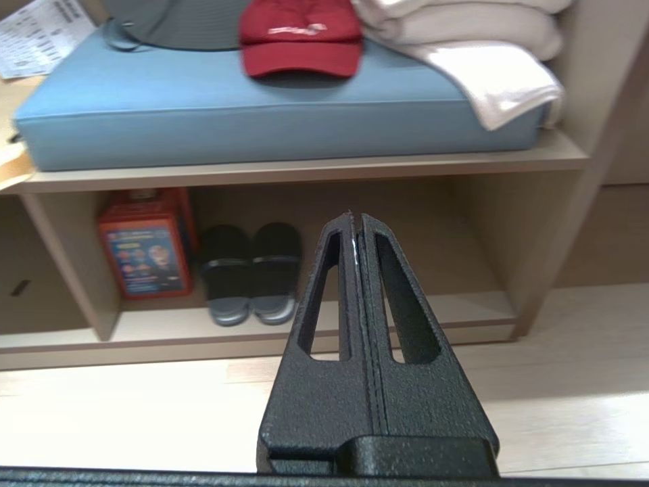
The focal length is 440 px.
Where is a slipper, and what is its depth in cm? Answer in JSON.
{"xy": [278, 247], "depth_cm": 95.5}
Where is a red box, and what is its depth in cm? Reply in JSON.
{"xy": [145, 220], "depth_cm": 78.0}
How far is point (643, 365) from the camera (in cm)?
85.7
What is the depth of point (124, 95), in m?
0.573
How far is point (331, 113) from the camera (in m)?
0.581
